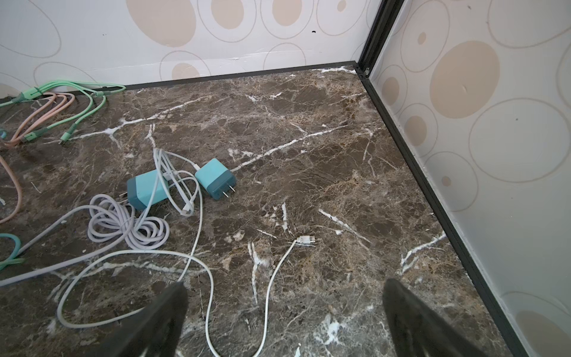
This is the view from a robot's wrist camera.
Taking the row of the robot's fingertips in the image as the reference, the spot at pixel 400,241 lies above it.
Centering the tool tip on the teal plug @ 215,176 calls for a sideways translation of 10.4 centimeters left.
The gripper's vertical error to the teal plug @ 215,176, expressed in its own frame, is 4.2 centimeters down.
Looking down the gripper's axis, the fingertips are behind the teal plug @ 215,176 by 19.9 centimeters.
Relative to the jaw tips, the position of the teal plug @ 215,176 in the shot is higher.
